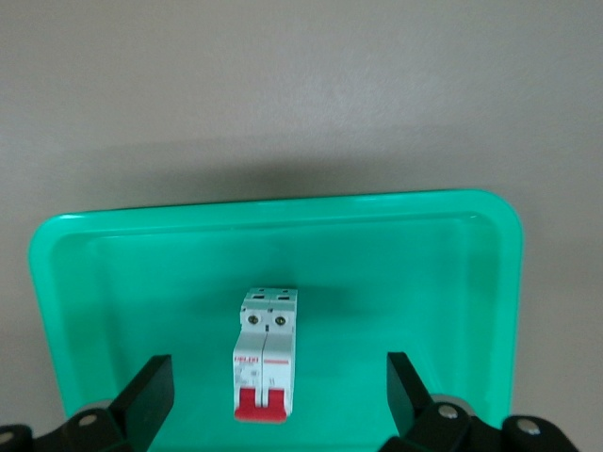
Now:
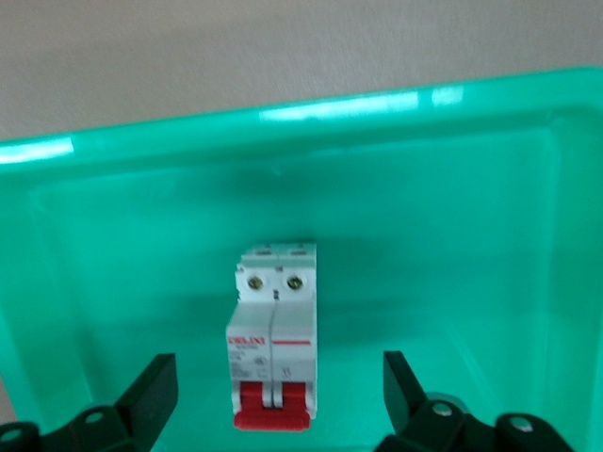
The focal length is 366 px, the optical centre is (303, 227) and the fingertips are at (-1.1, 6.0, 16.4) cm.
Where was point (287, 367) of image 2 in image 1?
[272, 378]
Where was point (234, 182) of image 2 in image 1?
[240, 244]
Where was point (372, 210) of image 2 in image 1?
[338, 268]
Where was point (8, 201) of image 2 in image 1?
[73, 248]
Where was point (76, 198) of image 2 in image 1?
[122, 247]
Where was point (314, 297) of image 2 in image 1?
[293, 330]
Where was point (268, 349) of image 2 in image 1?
[260, 366]
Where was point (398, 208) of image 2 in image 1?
[357, 267]
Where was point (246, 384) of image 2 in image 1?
[244, 389]
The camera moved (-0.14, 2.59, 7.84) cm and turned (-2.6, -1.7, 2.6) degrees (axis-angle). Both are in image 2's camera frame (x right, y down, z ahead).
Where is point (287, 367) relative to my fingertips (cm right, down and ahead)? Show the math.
Match in image 1: (272, 378)
Lens distortion: small
Without the rotation = (272, 378) rotated by (2.6, 1.7, -2.6) degrees = (290, 360)
Shift in y = 360 - 367 = -7 px, too small to triangulate
Depth: about 14.9 cm
Right of the camera = (x - centre x) * depth / focal length = (287 - 303) * 14.9 / 366 = -0.7 cm
Down from the camera = (y - centre y) * depth / focal length = (367 - 227) * 14.9 / 366 = 5.7 cm
Offset = (right, down, depth) - fingertips = (-0.7, 5.7, 14.9) - (-1.1, 6.0, 16.4) = (0.4, -0.3, -1.5) cm
Would the fingertips close on that exact spot? yes
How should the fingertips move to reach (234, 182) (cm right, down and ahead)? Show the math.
Match in image 1: (240, 244)
Lens distortion: small
Without the rotation = (240, 244) rotated by (2.6, 1.7, -2.6) degrees = (252, 230)
Shift in y = 230 - 182 = 48 px
Pixels from centre = 230 - 227 = 3 px
Depth = (focal length * move down - pixels from centre * move ahead) / shift = (366 * 2.59 - 3 * 7.84) / 48 = (947.94 - 23.52) / 48 = 924.42 / 48 = 19.3 cm
Right of the camera = (x - centre x) * depth / focal length = (234 - 303) * 19.3 / 366 = -3.6 cm
Down from the camera = (y - centre y) * depth / focal length = (182 - 227) * 19.3 / 366 = -2.4 cm
Offset = (right, down, depth) - fingertips = (-3.6, -2.4, 19.3) - (-1.1, 6.0, 16.4) = (-2.5, -8.4, 2.9) cm
Would the fingertips close on that exact spot? no
